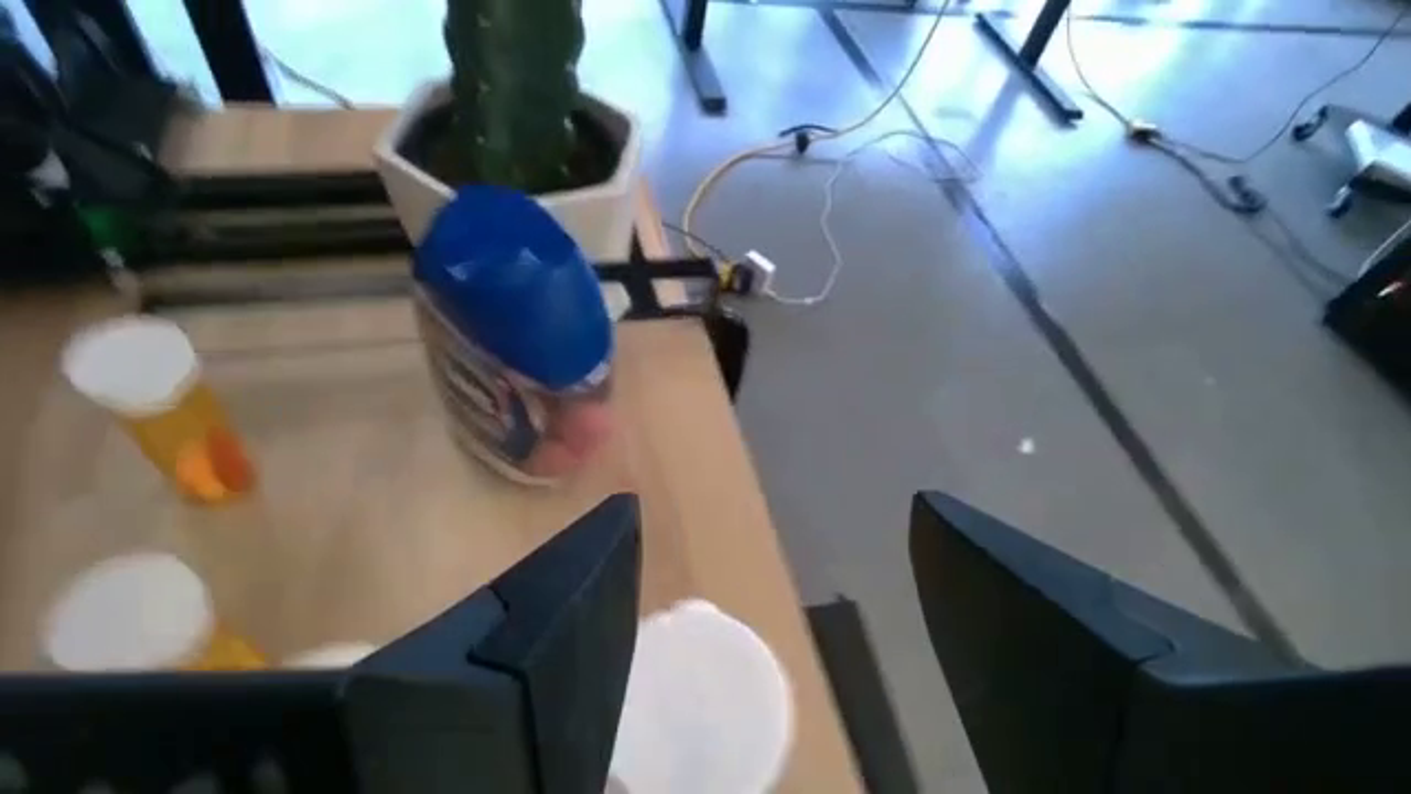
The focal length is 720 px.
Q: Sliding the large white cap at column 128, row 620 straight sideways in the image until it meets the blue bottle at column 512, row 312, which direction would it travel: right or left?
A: Right.
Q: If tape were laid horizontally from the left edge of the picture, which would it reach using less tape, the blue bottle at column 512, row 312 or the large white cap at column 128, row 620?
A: The large white cap.
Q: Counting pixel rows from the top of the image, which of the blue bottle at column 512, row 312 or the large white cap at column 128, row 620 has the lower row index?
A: The blue bottle.
